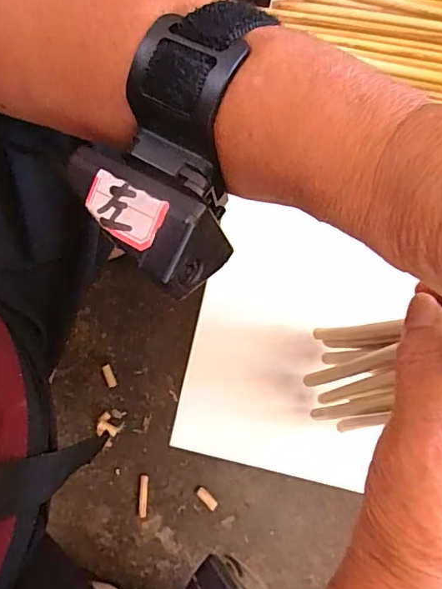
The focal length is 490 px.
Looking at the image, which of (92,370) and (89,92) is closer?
(89,92)

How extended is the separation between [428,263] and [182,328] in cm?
53.7

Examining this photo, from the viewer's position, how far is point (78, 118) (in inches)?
7.67

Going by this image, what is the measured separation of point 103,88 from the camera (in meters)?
0.174

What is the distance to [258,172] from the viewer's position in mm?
156

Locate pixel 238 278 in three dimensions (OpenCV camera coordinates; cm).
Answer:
(1.6, -1.8, 44.6)

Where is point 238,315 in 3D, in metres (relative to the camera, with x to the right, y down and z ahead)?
(0.016, 0.014, 0.455)

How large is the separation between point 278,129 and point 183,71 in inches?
1.44

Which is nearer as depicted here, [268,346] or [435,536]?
[435,536]

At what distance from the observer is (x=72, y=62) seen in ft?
0.569

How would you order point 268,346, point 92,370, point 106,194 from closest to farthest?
point 106,194
point 268,346
point 92,370

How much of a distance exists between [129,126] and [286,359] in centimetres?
31.5

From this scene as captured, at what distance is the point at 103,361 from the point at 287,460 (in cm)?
29.1

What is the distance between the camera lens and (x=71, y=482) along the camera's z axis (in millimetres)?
622

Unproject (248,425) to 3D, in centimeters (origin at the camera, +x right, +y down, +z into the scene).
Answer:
(2.4, 11.0, 45.6)

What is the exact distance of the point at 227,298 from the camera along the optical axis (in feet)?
1.477

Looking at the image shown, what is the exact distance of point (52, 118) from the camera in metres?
0.211

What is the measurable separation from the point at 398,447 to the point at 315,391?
0.263 meters

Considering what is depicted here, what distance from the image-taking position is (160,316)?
652 millimetres

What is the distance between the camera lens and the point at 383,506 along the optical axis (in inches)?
7.69

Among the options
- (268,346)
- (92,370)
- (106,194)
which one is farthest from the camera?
(92,370)

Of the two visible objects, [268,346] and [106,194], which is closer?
[106,194]
